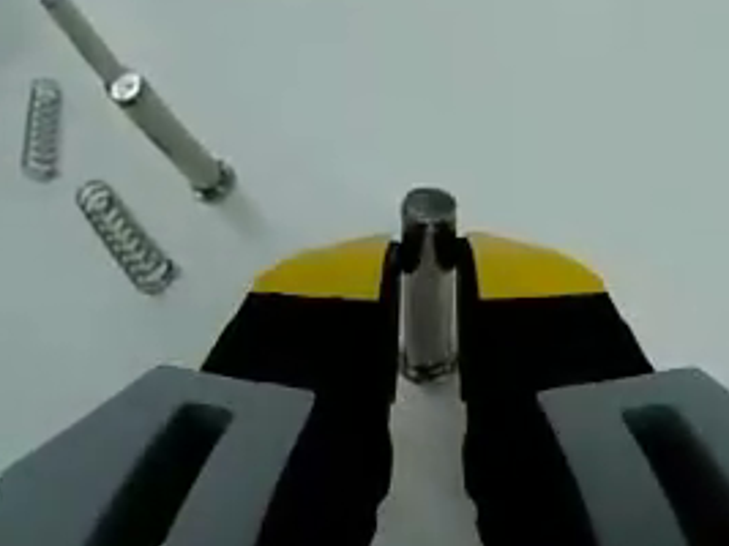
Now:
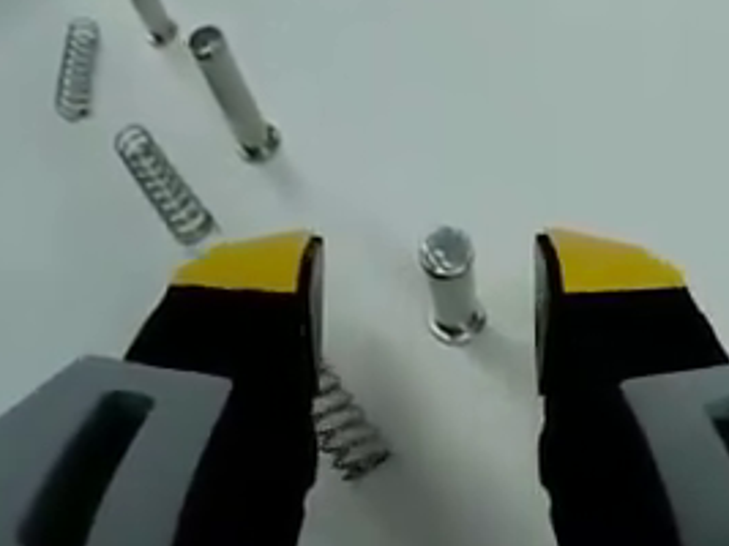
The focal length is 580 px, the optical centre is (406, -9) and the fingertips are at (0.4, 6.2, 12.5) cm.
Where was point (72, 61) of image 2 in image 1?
[37, 123]
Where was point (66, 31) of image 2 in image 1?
[29, 94]
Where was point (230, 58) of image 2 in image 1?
[157, 101]
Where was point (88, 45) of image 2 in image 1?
[50, 105]
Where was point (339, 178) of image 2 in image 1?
[295, 207]
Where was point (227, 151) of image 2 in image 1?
[183, 195]
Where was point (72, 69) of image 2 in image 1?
[37, 131]
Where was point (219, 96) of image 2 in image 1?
[161, 144]
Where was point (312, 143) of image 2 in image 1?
[266, 174]
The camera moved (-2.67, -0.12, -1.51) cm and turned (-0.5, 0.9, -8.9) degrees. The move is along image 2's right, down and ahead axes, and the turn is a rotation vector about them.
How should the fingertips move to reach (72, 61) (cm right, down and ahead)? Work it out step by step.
Match in image 1: (37, 123)
Lens distortion: too large to triangulate
Depth by eye ~ 23.8 cm
Right of the camera ~ -15.6 cm
Down from the camera ~ 3.3 cm
Offset = (right, down, depth) - fingertips = (-15.6, 3.3, 23.8) - (0.4, 6.2, 12.5) = (-16.0, -2.9, 11.3) cm
Would the fingertips close on that exact spot? no
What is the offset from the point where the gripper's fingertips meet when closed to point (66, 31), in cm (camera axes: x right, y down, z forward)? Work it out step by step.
Match in image 1: (29, 94)
Lens distortion: too large to triangulate
Depth by eye ~ 25.4 cm
Right of the camera ~ -17.0 cm
Down from the camera ~ 2.0 cm
Offset = (right, down, depth) - fingertips = (-17.0, 2.0, 25.4) - (0.4, 6.2, 12.5) = (-17.4, -4.2, 12.9) cm
Would the fingertips close on that exact spot? no
